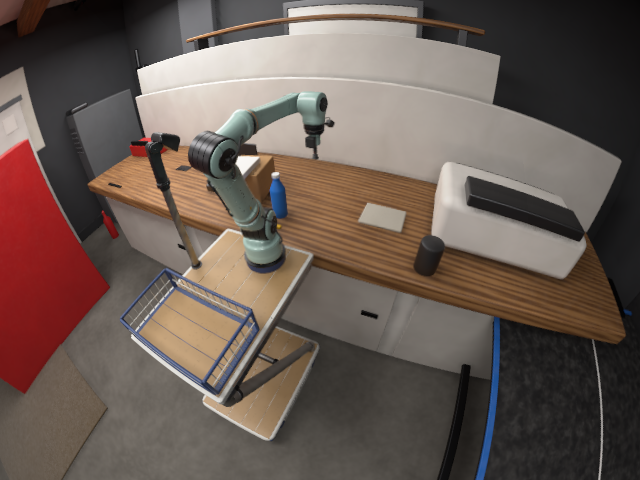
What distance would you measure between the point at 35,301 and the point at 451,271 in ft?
10.083

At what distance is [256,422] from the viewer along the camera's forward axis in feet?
4.117

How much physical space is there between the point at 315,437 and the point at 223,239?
127.7 centimetres

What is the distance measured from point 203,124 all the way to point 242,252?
155.8 cm

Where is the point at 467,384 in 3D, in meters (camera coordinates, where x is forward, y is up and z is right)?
(1.290, -0.889, 0.907)

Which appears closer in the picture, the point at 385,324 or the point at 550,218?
the point at 550,218

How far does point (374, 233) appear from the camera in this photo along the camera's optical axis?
124.2cm

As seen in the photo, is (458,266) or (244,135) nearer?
(244,135)

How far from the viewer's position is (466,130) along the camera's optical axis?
51.06 inches

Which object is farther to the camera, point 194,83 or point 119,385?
point 194,83

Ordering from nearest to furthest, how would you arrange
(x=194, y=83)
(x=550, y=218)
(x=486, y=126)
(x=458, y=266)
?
(x=550, y=218), (x=458, y=266), (x=486, y=126), (x=194, y=83)

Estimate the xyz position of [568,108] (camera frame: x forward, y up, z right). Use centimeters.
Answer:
(124.5, 103.6, 195.8)

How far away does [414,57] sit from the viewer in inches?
46.71

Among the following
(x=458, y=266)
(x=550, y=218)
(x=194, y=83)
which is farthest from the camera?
(x=194, y=83)

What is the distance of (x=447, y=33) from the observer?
138.3 cm

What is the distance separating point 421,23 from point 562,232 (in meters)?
1.312

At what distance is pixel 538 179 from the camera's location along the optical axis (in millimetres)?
1238

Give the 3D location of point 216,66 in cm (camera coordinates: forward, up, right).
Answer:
(165.8, 135.6, -80.9)

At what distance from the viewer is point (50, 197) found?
135.3 centimetres

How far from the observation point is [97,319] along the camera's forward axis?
184.1 centimetres

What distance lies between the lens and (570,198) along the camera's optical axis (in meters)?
1.177

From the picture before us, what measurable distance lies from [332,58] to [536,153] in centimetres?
137.3

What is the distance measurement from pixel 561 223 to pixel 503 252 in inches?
12.17
